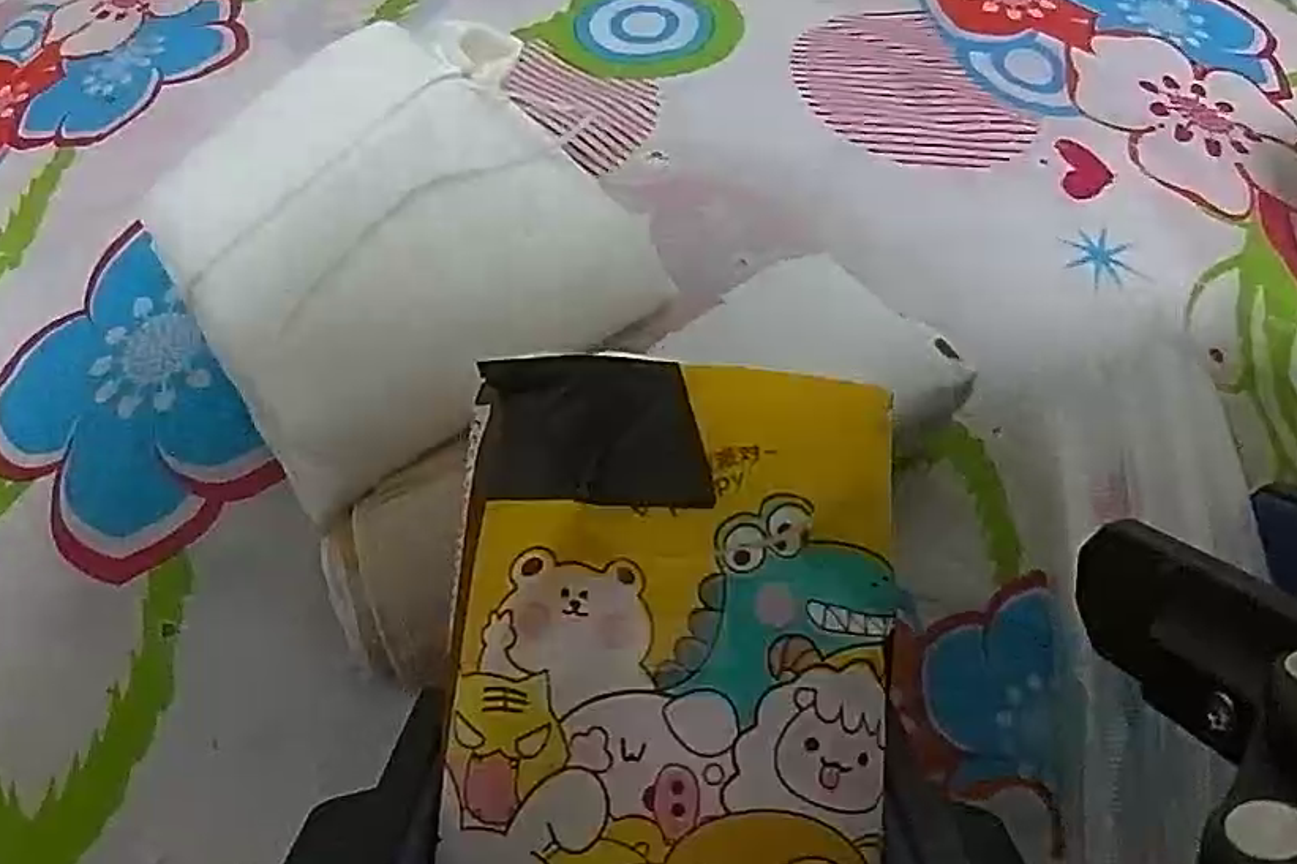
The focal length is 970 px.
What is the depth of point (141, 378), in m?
0.167
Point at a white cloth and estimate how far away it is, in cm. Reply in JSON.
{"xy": [378, 232], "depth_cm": 14.9}
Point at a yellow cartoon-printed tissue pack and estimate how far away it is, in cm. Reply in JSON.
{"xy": [657, 839], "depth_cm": 9.3}
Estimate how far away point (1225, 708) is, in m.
0.088
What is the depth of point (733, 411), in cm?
10.6
